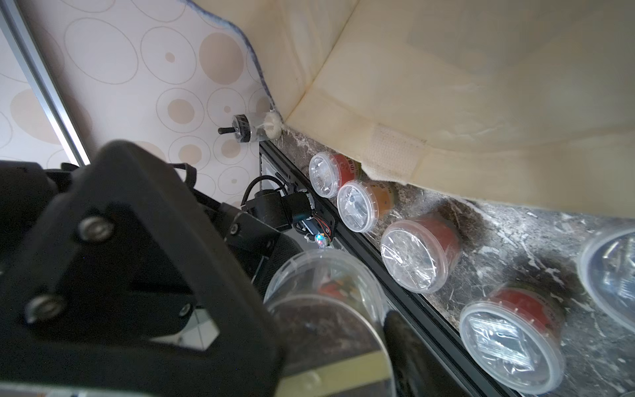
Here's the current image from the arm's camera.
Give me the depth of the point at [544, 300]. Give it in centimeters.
About 19.8 cm.
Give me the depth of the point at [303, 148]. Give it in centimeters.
50.9 cm from the camera.
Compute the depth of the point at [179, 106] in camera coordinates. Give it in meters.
Roughly 0.547 m from the viewpoint.
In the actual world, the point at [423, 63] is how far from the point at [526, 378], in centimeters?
Around 24.9 cm.
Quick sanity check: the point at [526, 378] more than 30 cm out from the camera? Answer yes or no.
No
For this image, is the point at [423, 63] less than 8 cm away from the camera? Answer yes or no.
No
